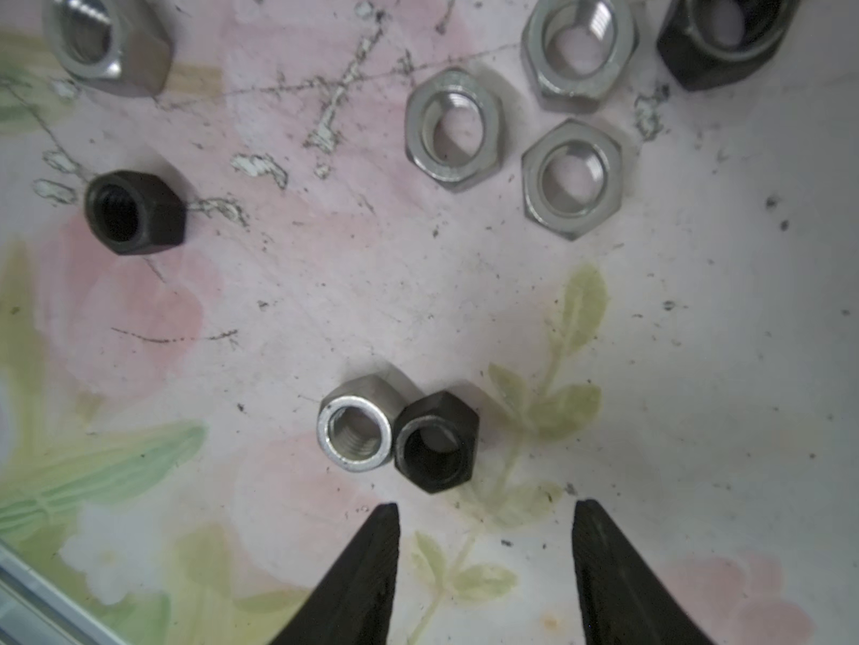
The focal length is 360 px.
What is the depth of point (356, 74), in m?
0.10
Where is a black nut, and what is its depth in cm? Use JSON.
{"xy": [135, 213], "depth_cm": 10.7}
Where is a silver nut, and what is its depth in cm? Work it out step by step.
Position in the image: (450, 90)
Opposite edges: (411, 93), (499, 166)
Span in pixels = √((499 − 411)² + (166 − 93)²) = 114 px
Actual span ≈ 2.7 cm
Distance = focal length × actual span ÷ span in pixels = 360 × 2.7 ÷ 114 = 8.5 cm
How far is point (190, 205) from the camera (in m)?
0.11
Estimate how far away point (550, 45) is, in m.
0.09
